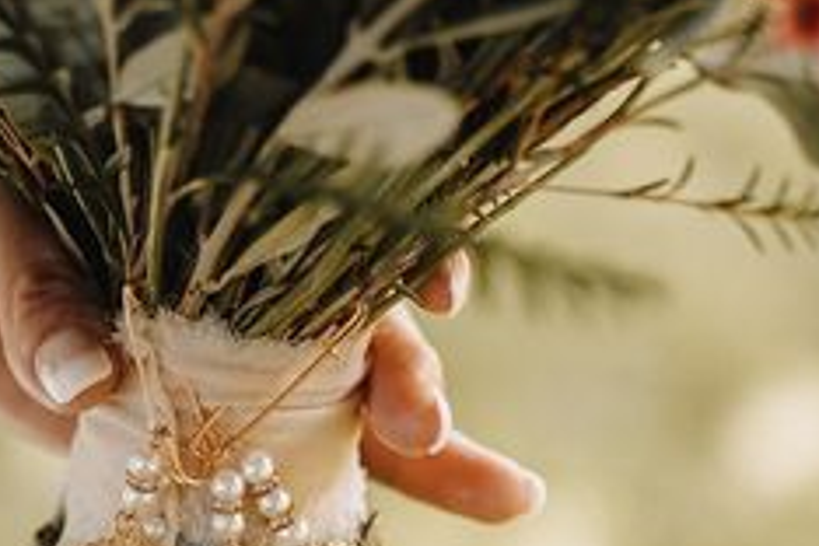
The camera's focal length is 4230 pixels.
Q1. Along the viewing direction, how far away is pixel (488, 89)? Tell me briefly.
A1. I'd estimate 0.646 m.

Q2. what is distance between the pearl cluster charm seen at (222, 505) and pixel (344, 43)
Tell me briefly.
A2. Around 0.130 m.

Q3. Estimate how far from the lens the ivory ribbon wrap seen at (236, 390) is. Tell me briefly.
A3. Roughly 0.723 m.

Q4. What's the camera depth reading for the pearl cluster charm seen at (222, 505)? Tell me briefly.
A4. Approximately 0.730 m.

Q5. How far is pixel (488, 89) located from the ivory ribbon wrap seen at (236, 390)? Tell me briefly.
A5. I'd say 0.099 m.

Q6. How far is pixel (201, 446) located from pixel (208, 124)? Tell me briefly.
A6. About 0.094 m.

